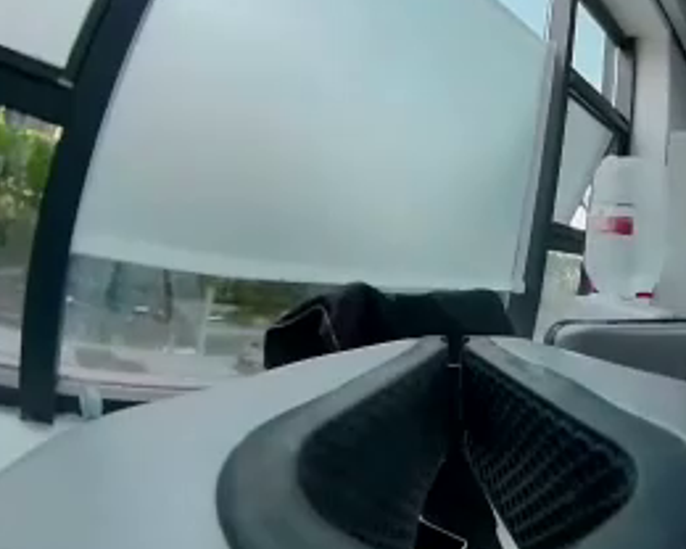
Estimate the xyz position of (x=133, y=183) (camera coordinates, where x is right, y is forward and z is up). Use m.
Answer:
(-0.503, 0.925, 0.187)

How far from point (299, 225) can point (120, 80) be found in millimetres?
595

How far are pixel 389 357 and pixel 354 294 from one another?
2.018 ft

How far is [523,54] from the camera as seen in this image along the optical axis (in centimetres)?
148.2

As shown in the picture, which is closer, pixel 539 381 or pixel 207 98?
pixel 539 381

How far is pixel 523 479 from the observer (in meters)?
0.086

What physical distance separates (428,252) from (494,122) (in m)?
0.624

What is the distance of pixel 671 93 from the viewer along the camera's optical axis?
6.003 feet

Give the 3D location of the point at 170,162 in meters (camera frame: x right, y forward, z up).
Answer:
(-0.430, 0.953, 0.250)

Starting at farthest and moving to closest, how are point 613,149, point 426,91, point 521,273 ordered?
point 613,149 → point 521,273 → point 426,91

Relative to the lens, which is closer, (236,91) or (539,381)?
(539,381)

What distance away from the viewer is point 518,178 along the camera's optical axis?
1.625m

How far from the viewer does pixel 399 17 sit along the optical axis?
1131 mm

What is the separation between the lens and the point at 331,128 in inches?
44.49

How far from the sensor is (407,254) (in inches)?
54.61

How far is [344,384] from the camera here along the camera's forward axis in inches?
3.67

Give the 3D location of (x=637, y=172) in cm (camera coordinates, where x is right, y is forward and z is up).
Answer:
(91.6, 100.2, 27.0)

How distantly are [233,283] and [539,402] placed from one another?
3.568ft

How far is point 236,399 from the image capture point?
8.6 cm

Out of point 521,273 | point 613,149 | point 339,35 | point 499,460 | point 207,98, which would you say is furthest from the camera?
point 613,149

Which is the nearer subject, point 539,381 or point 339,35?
point 539,381

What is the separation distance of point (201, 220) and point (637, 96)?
266.0 centimetres

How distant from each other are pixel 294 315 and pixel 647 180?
110.2 cm
